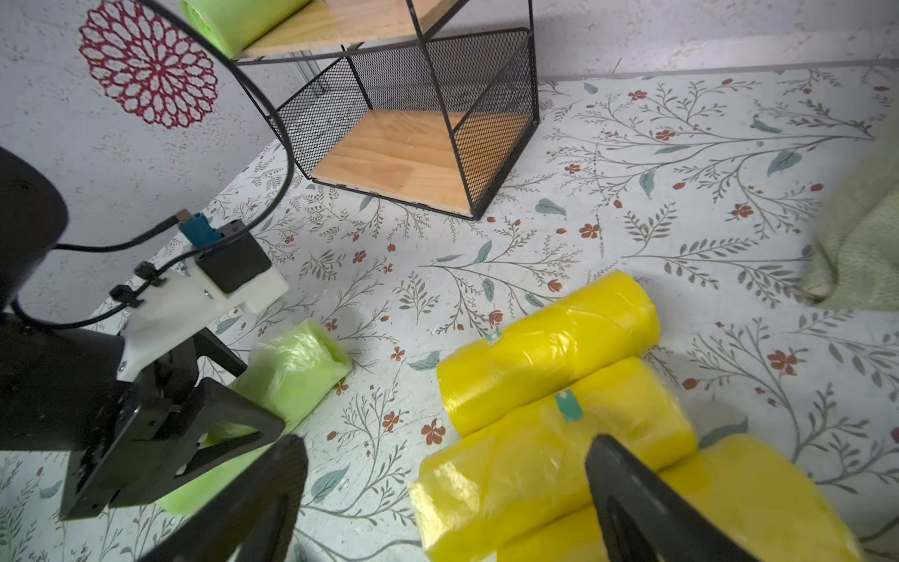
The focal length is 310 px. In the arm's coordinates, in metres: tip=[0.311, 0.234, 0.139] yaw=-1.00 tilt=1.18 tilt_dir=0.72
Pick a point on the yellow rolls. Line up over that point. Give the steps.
Yellow rolls: at (550, 340)
Going straight down, the gripper lands at: (498, 491)
Error right in the picture ≈ 0.038 m
Error up in the picture ≈ 0.070 m
Picture right, in the arm's axes = (cos(yaw), sin(yaw)) = (cos(-1.00), sin(-1.00)) = (0.540, -0.841)
Picture up, in the arm's axes = (-sin(yaw), cos(yaw)) = (0.841, 0.540)
Move = error right × picture right + error up × picture up = 0.038 × (0.540, -0.841) + 0.070 × (0.841, 0.540) = (0.079, 0.006) m
Target = tip + move = (0.311, 0.234) + (0.079, 0.006) = (0.390, 0.240) m
Length of the move = √(0.079² + 0.006²) = 0.079 m
Lined up before moving (within 0.02 m)? 0.079 ≥ 0.02, so no
